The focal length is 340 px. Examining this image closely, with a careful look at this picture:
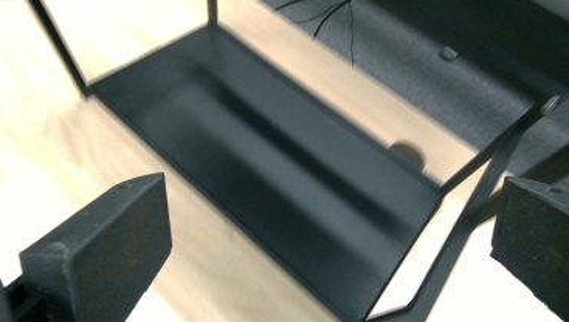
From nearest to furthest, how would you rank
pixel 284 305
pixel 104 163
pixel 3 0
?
pixel 284 305 < pixel 104 163 < pixel 3 0

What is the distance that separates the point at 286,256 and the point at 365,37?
5.218 feet

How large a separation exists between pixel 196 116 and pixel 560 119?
1.702 metres

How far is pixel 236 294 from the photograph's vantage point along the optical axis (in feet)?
1.104

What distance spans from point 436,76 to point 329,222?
149.5cm

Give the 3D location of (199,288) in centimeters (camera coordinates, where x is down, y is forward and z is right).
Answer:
(12.6, 33.6, -8.4)

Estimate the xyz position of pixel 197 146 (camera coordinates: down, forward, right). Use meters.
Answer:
(-0.017, 0.404, -0.102)

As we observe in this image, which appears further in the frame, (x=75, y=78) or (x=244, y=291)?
(x=75, y=78)

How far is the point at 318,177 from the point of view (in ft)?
1.321

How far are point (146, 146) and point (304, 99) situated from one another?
0.697 feet

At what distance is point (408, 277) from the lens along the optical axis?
1.196ft

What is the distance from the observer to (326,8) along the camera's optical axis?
5.937ft

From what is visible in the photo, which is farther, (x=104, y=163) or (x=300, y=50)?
(x=300, y=50)

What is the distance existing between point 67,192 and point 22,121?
11.9cm

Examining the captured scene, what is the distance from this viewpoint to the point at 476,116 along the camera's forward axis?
1492 millimetres

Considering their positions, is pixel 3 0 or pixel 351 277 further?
pixel 3 0

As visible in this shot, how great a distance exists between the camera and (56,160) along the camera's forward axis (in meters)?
0.392

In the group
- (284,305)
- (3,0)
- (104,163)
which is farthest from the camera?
(3,0)

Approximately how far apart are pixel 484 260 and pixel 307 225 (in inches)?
8.57

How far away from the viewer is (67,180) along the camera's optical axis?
14.99 inches

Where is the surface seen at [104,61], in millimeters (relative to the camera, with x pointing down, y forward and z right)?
(-137, 472, -246)

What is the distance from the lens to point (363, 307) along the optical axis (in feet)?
1.071

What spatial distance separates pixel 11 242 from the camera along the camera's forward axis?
0.339m
